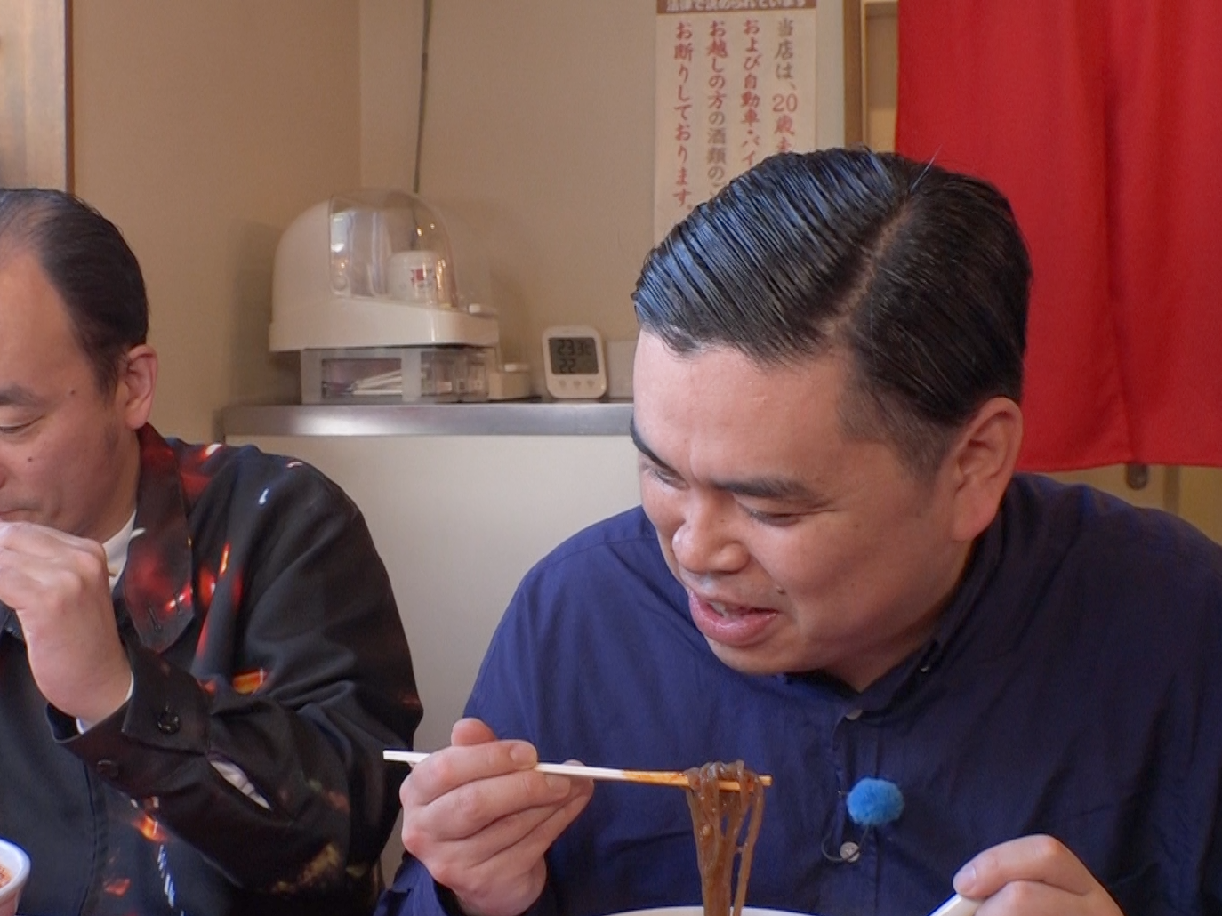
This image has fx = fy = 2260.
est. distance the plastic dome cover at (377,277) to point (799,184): 1.11 metres
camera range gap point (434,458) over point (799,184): 0.98 metres
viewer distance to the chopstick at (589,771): 1.16 metres
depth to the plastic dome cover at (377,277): 2.30 metres
